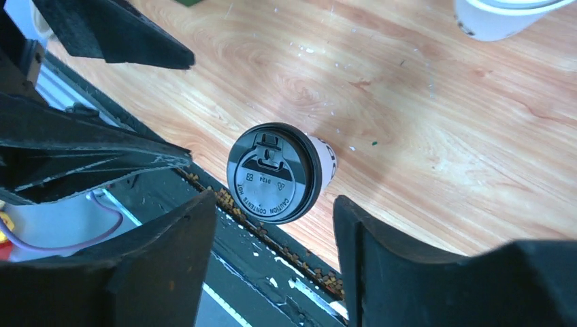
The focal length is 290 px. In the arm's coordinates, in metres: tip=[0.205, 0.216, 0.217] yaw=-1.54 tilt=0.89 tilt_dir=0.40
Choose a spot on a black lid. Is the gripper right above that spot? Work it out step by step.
Black lid: at (273, 168)
Spot straight below the gripper: (356, 166)
Offset right in the image ≈ -0.045 m
Offset up in the image ≈ 0.006 m
Image right, in the arm's axes = (cos(yaw), sin(yaw)) = (cos(-1.54), sin(-1.54)) = (0.031, -1.000)
Image up, in the arm's axes = (-sin(yaw), cos(yaw)) = (1.000, 0.031)
Move = offset right * image right + offset up * image up = -0.045 * (0.031, -1.000) + 0.006 * (1.000, 0.031) = (0.005, 0.045) m
New position = tip + move = (0.205, 0.216) + (0.005, 0.045) = (0.210, 0.261) m
Distance to move = sqrt(0.005^2 + 0.045^2) = 0.045 m
Lined up (within 0.02 m)? 0.045 >= 0.02, so no
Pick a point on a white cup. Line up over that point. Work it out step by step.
White cup: at (482, 26)
Spot straight below the gripper: (356, 166)
Offset right in the image ≈ 0.111 m
Offset up in the image ≈ 0.118 m
Image right, in the arm's axes = (cos(yaw), sin(yaw)) = (cos(-1.54), sin(-1.54)) = (0.031, -1.000)
Image up, in the arm's axes = (-sin(yaw), cos(yaw)) = (1.000, 0.031)
Move = offset right * image right + offset up * image up = 0.111 * (0.031, -1.000) + 0.118 * (1.000, 0.031) = (0.121, -0.107) m
New position = tip + move = (0.205, 0.216) + (0.121, -0.107) = (0.326, 0.109) m
Distance to move = sqrt(0.121^2 + (-0.107)^2) = 0.162 m
Lined up before the move (within 0.02 m)? 0.162 >= 0.02, so no
